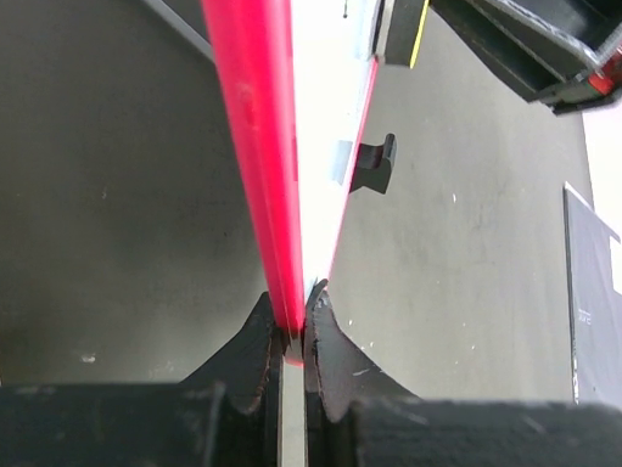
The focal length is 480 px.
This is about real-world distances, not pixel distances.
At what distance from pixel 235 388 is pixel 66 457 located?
0.047 m

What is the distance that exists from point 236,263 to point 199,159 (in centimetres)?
4.1

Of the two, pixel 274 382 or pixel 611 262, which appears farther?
pixel 611 262

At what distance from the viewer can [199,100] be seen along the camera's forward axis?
0.176 m

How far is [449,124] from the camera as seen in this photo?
1.156ft

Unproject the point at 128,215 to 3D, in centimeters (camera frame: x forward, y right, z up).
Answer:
(14.8, -5.8, 0.6)

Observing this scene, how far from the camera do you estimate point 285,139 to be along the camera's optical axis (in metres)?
0.064

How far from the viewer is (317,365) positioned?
8.8 cm

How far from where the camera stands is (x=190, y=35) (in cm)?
17.6

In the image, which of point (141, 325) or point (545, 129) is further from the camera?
point (545, 129)

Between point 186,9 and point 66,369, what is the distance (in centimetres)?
13.3

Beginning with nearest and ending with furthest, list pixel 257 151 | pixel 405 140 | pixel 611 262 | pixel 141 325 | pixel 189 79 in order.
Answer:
pixel 257 151 < pixel 141 325 < pixel 189 79 < pixel 405 140 < pixel 611 262

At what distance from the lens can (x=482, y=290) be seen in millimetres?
366

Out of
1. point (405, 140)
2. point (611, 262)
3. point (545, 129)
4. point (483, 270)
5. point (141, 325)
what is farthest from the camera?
point (611, 262)

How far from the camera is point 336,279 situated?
0.228m

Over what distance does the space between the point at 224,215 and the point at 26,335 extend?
79mm

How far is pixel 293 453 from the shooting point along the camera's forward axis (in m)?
0.194

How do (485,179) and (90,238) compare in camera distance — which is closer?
(90,238)

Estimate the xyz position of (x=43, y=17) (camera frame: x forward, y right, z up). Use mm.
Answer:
(134, -78, 63)

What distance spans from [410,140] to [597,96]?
0.126 meters

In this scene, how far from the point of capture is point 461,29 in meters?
0.213

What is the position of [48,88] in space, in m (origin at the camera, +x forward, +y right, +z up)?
(0.133, -0.076, 0.042)

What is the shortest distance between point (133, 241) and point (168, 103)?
0.051 m
